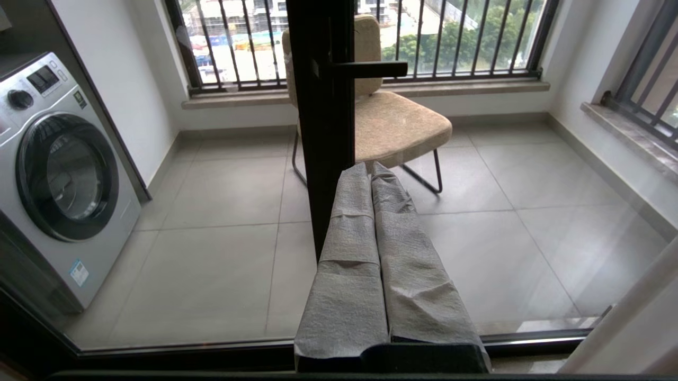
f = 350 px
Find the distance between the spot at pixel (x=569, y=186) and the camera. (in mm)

1897 mm

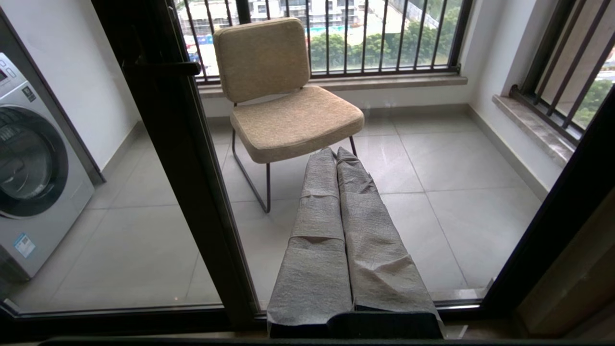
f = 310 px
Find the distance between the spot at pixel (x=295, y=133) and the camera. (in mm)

1553 mm

